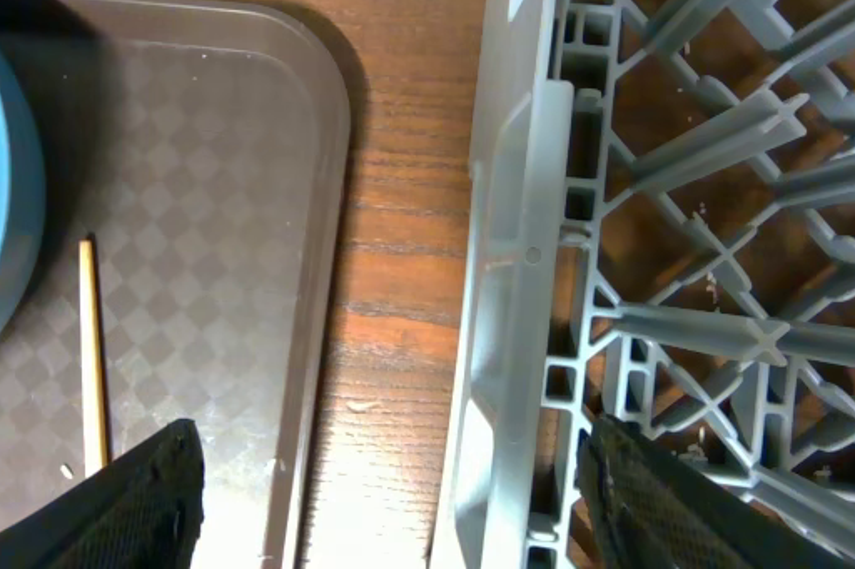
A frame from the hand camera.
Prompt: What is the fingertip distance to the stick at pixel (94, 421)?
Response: roughly 7.1 inches

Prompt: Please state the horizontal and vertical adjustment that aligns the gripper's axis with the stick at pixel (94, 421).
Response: left 4.8 inches and down 3.2 inches

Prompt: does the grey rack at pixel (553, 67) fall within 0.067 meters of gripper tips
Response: no

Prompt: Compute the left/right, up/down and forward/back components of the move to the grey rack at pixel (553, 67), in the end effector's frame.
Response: right 1.6 inches, up 2.4 inches and forward 2.7 inches

